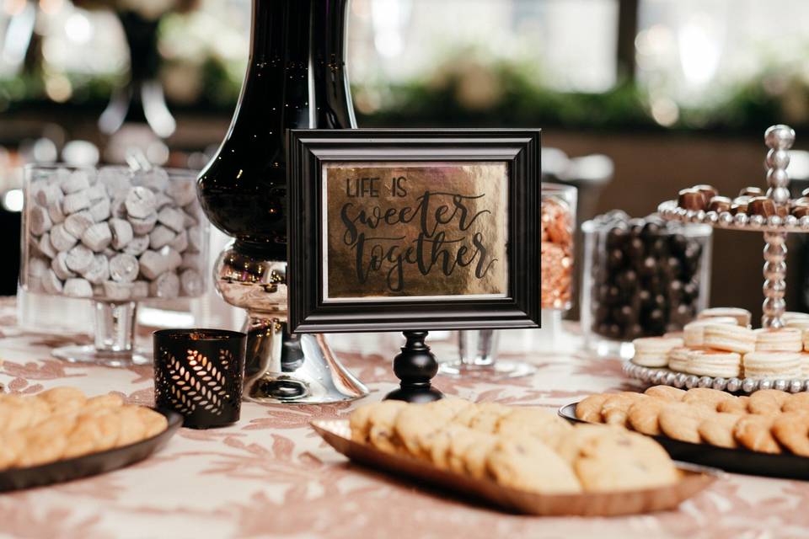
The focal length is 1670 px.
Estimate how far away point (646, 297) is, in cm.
200.8
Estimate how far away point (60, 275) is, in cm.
188.1
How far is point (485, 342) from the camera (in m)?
1.96
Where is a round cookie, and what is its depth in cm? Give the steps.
Pixel: (622, 462)
Opposite edges: (575, 458), (676, 468)
Span in the image = √((676 − 575)² + (468 − 458)²) = 101 px
Actual span ≈ 8.1 cm
Depth = focal length × actual span ÷ span in the image = 1670 × 8.1 ÷ 101 = 133.9 cm
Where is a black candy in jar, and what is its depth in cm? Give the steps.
Pixel: (643, 275)
Opposite edges: (584, 304), (709, 243)
Span in the image = √((709 − 584)² + (304 − 243)²) = 139 px
Actual span ≈ 16.8 cm
Depth = focal length × actual span ÷ span in the image = 1670 × 16.8 ÷ 139 = 201.8 cm
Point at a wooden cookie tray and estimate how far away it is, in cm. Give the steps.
Pixel: (510, 494)
Opposite edges: (311, 424), (709, 484)
Span in the image = √((709 − 311)² + (484 − 424)²) = 402 px
Actual span ≈ 32.2 cm
Depth = focal length × actual span ÷ span in the image = 1670 × 32.2 ÷ 402 = 133.8 cm
